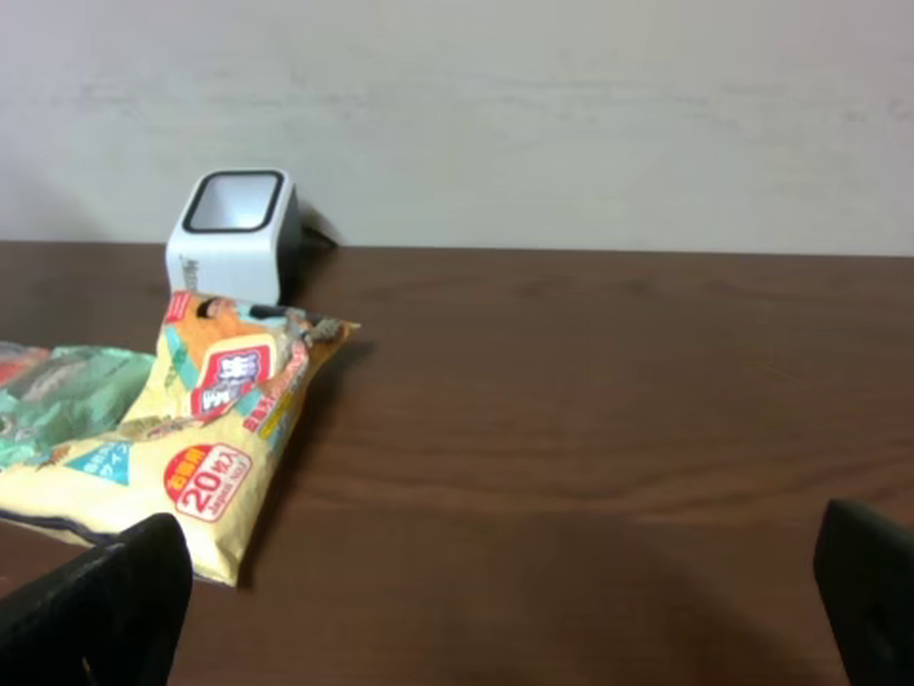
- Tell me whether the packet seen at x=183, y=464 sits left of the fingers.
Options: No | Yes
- Yes
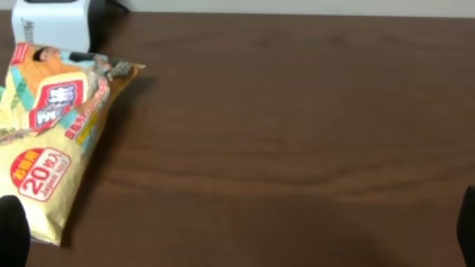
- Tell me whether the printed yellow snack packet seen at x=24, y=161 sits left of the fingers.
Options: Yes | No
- Yes
